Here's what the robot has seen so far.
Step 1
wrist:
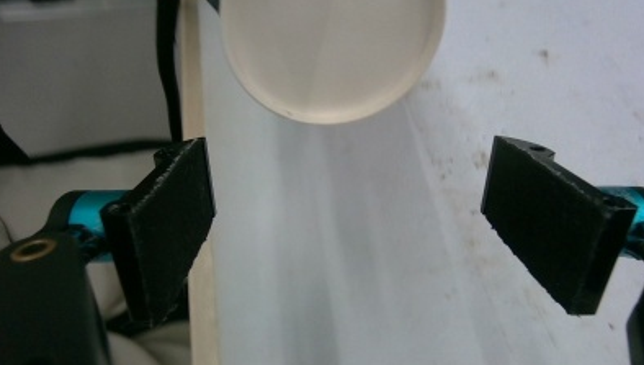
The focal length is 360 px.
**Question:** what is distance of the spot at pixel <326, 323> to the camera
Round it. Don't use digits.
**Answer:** Eighteen centimetres

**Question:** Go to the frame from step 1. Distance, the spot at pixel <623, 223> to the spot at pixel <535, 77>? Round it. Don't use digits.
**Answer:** Twenty-three centimetres

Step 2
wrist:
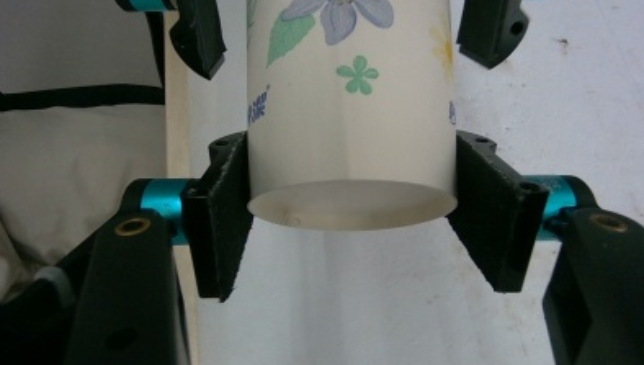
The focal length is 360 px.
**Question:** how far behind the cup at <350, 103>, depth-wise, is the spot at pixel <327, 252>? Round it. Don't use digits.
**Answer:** Twelve centimetres

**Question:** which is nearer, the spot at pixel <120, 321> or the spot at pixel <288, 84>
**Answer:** The spot at pixel <120, 321>

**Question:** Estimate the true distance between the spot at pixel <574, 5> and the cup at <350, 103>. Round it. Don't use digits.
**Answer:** Twenty-eight centimetres

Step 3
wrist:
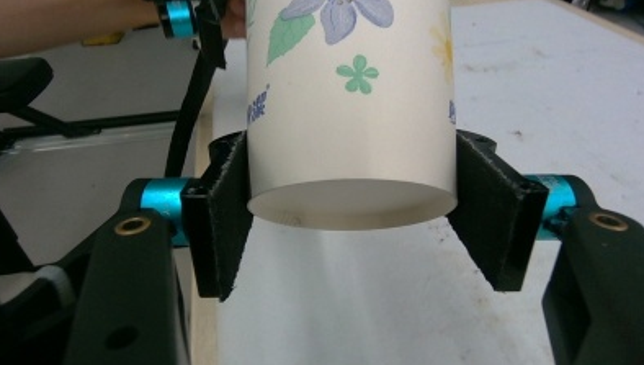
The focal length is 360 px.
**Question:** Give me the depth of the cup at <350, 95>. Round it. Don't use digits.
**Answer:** Eight centimetres

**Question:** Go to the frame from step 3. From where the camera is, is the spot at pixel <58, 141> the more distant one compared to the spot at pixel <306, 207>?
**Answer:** Yes

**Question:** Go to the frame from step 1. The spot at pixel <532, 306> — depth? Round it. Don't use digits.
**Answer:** Nineteen centimetres

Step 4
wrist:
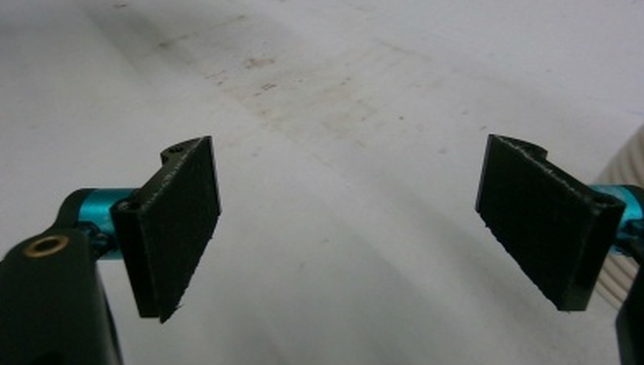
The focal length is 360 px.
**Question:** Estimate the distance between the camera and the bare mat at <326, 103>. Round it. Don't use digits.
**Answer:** Twenty-one centimetres

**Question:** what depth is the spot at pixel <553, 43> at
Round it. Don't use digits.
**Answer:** Twenty-six centimetres

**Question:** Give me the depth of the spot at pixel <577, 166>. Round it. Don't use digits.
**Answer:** Eighteen centimetres

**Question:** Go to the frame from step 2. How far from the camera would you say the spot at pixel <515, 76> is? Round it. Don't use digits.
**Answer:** Twenty-four centimetres

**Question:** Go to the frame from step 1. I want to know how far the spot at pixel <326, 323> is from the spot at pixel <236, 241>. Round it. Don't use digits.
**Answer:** Seven centimetres

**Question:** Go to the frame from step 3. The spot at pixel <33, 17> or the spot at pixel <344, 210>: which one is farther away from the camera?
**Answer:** The spot at pixel <33, 17>

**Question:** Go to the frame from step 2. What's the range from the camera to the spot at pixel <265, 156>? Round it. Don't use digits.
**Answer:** Nine centimetres

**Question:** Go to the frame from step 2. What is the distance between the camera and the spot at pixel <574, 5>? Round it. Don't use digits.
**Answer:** Twenty-six centimetres

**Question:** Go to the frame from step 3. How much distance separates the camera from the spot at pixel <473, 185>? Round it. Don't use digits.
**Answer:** Nine centimetres

